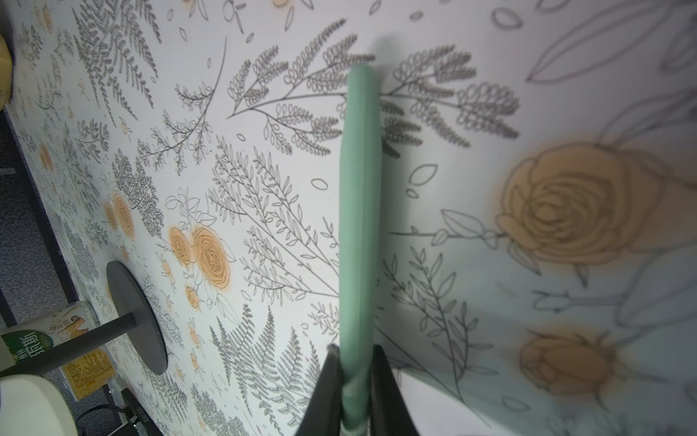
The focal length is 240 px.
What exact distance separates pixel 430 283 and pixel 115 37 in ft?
0.74

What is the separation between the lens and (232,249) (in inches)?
5.52

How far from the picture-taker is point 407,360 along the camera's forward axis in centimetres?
9.3

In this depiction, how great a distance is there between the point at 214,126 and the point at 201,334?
162 mm

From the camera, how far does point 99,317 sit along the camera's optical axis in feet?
1.48

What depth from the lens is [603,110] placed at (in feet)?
0.17

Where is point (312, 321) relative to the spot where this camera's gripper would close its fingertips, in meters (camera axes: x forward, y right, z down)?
(0.022, -0.020, -0.005)

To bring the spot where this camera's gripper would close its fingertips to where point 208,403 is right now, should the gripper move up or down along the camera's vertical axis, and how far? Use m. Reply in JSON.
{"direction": "down", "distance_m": 0.115}

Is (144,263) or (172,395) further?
(172,395)

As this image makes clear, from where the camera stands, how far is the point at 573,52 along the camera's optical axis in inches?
1.99

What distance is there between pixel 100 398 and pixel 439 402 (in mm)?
928

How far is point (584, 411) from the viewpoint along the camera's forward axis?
65mm

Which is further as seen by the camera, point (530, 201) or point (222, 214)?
point (222, 214)

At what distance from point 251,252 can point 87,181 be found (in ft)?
0.91

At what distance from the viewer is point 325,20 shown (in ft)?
0.25

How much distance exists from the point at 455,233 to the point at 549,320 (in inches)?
1.23

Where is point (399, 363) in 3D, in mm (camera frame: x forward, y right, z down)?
(95, 19, 52)

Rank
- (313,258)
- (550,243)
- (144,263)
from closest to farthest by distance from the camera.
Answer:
(550,243)
(313,258)
(144,263)

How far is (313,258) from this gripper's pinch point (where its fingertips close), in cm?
4.1

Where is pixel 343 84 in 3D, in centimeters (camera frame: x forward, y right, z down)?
(7.9, -0.3, -4.1)

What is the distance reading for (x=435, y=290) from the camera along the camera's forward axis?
3.14 inches

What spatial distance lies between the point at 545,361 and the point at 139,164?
251mm

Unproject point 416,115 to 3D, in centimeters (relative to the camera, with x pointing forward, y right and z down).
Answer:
(7.0, 1.9, -2.8)

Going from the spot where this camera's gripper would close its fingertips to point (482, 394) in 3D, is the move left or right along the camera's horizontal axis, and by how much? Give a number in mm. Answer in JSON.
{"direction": "right", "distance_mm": 42}

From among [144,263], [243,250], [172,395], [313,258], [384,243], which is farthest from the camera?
[172,395]

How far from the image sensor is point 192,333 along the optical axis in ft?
0.69

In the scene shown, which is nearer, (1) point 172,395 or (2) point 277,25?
(2) point 277,25
